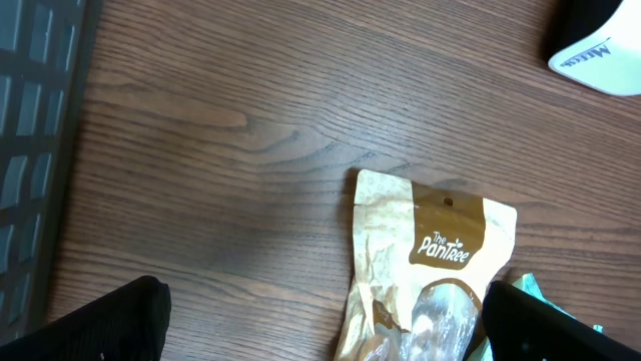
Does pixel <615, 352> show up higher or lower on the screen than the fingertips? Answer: In the image, pixel <615, 352> appears lower than the fingertips.
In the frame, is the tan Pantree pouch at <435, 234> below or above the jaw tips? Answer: The tan Pantree pouch at <435, 234> appears above the jaw tips in the frame.
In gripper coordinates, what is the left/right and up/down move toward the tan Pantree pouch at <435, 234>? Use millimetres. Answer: It's 82 millimetres right and 65 millimetres down.
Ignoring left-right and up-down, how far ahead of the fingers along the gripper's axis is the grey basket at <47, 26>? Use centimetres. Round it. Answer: Roughly 10 centimetres.
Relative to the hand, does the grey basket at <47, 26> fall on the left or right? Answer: Left, I think.
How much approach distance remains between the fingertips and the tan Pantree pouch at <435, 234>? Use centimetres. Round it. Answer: Close to 12 centimetres.
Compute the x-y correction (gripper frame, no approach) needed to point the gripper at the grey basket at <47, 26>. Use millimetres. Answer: Shift 134 millimetres left and 71 millimetres up.
